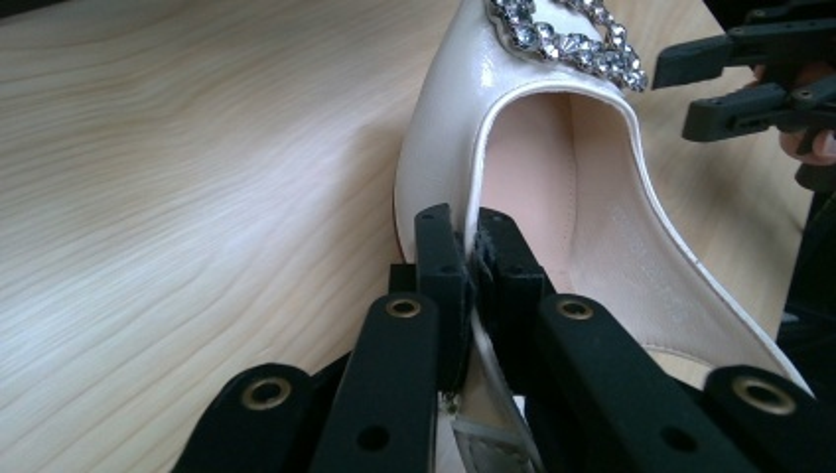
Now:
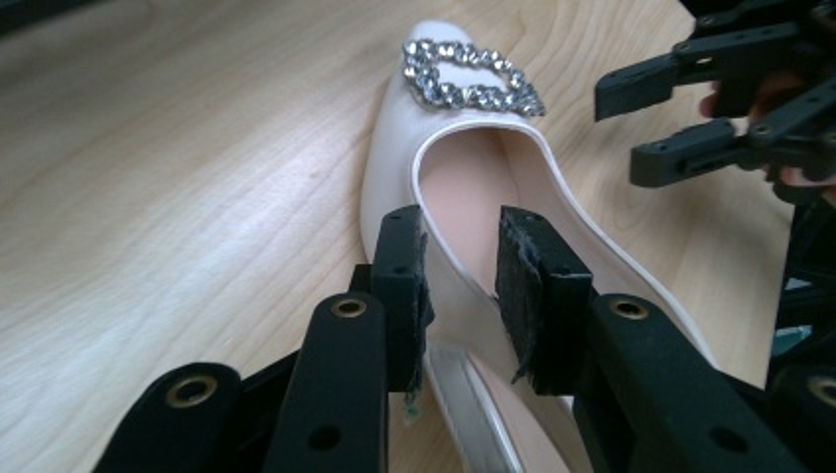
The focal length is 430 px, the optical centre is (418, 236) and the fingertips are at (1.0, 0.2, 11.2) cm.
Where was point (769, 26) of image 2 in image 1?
[814, 20]
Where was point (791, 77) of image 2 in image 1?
[826, 66]
